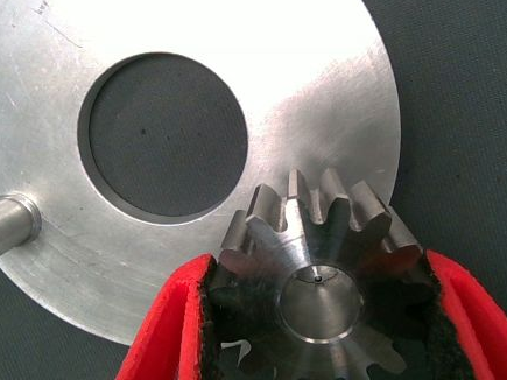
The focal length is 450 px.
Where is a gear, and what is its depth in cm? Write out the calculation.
Location: (308, 258)
Edge pixels: (222, 249), (419, 326)
Apparent size = √((419 − 222)² + (326 − 249)²) = 212 px
Real size ≈ 3.9 cm
Depth = focal length × real size ÷ apparent size = 450 × 3.9 ÷ 212 = 8.3 cm
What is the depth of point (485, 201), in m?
0.133
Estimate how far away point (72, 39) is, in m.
0.122
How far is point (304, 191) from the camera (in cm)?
9.5
